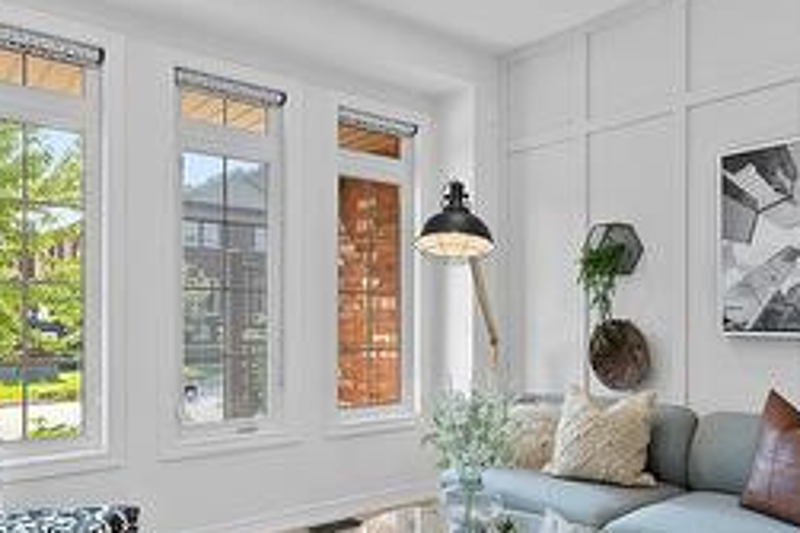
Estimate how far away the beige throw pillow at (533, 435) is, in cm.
374.3
